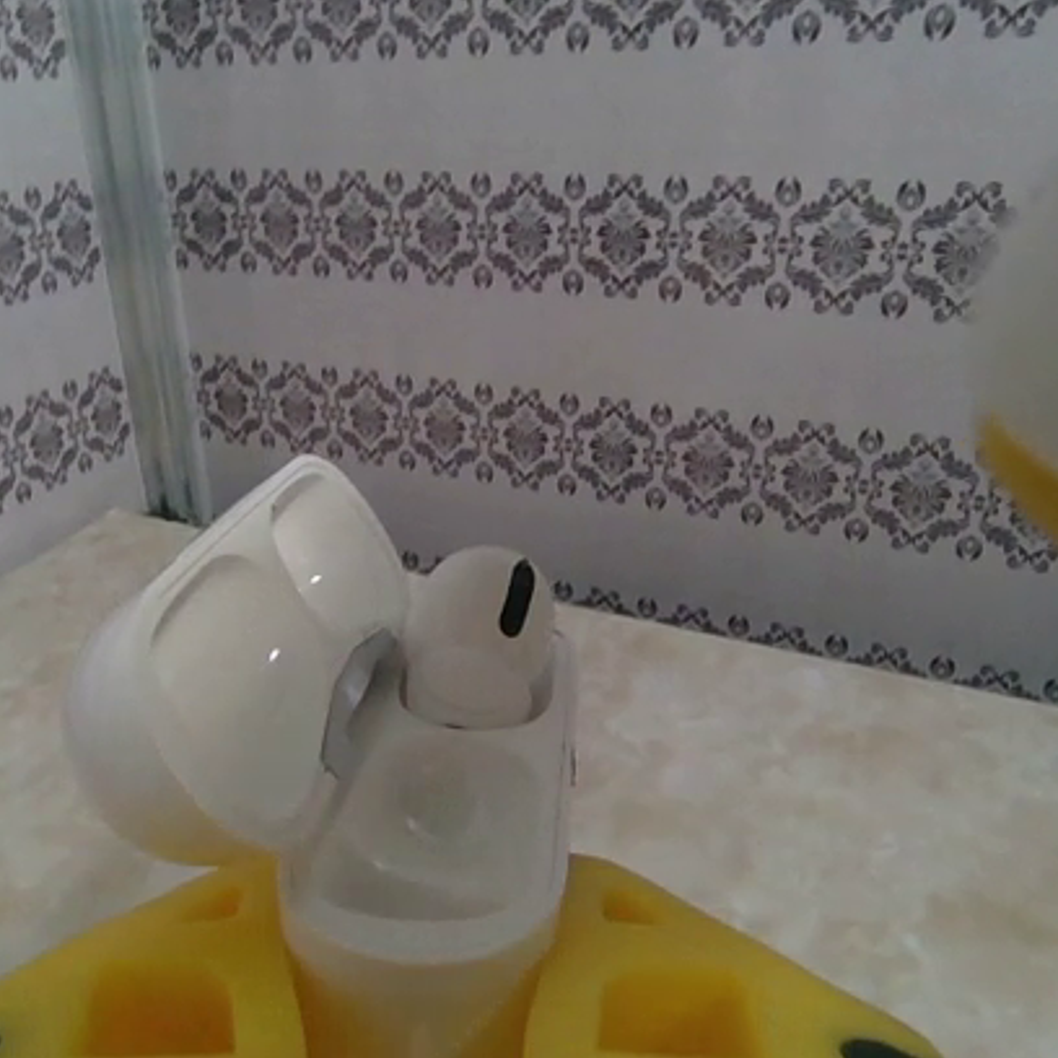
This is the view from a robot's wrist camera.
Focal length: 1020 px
If crop_x is updated from the seated earbud at column 481, row 615's center x to the lid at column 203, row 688's center x, does the crop move toward the left or right?
Answer: left
If the lid were in the middle of the frame, which direction, left or right, would the camera turn to put the seated earbud at column 481, row 615 there instead?
Answer: right
